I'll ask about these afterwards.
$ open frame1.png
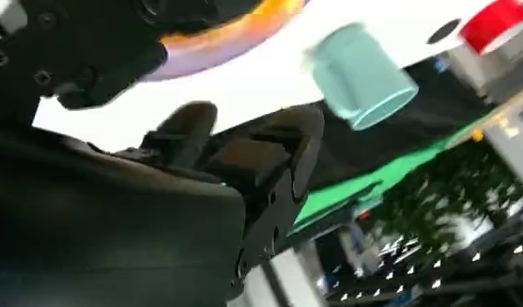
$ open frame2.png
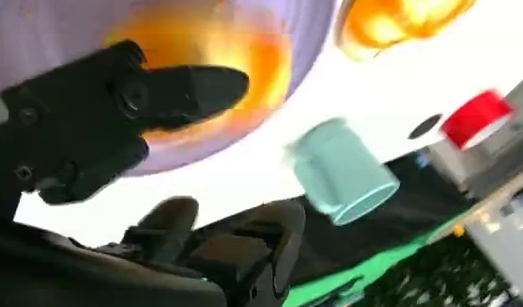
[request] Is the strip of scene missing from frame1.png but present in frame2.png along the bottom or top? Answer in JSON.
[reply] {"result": "top"}
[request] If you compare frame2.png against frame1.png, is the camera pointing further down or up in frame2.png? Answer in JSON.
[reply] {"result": "up"}
